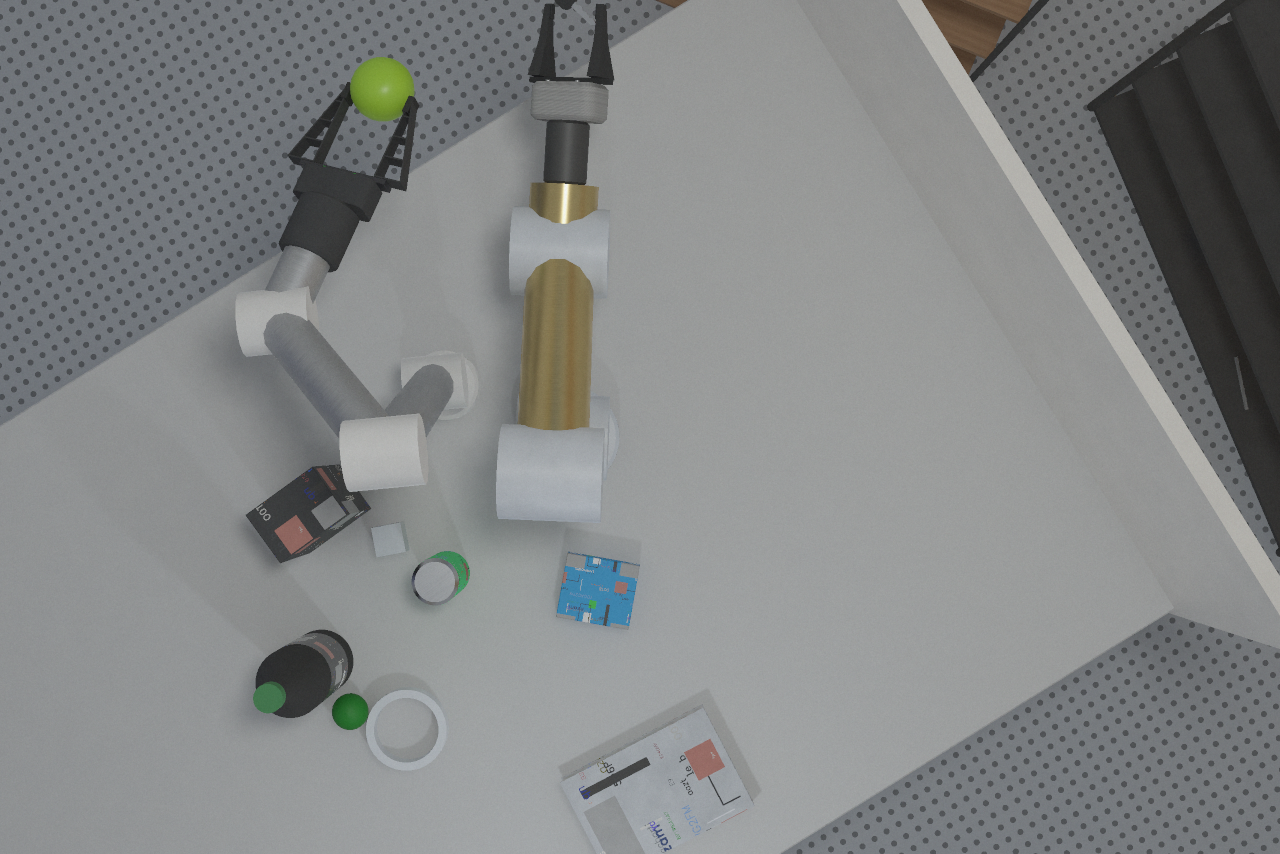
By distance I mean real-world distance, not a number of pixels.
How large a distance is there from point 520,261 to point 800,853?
1.321m

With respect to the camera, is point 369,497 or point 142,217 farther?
point 142,217

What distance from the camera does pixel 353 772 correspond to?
208.1 cm

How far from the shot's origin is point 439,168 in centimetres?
208.7

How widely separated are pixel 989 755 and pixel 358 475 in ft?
5.057

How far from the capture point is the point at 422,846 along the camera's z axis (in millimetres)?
2081

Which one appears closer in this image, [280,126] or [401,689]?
[401,689]

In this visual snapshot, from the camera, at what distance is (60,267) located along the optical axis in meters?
2.747

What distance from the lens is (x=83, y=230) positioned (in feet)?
9.013

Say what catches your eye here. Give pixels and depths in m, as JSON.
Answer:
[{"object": "bottle", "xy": [303, 674], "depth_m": 1.865}, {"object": "box", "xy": [598, 590], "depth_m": 2.055}]

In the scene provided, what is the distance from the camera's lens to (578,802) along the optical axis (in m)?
2.052

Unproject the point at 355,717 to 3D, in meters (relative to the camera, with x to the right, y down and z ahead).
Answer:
(-0.332, 0.339, 2.042)

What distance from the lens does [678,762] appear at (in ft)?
6.735

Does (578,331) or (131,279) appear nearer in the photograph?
(578,331)

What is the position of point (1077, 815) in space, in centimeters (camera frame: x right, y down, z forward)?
(68.4, 60.7, 273.9)

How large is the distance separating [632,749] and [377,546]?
382 mm

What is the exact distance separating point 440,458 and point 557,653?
0.887 feet

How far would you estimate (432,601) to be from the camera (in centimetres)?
194.9
